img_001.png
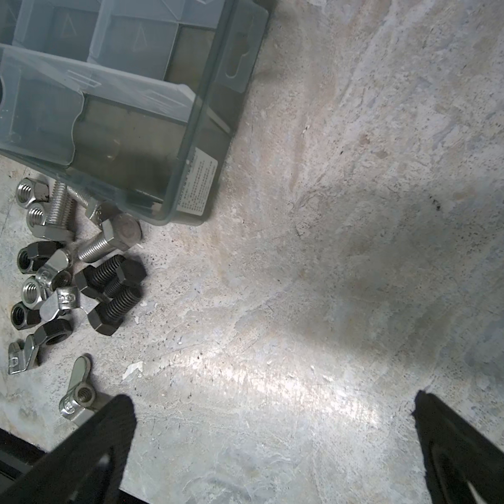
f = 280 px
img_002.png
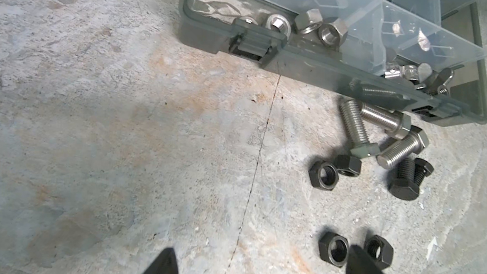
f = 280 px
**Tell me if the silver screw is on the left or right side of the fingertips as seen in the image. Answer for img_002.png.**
right

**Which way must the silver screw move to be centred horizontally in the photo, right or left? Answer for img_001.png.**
right

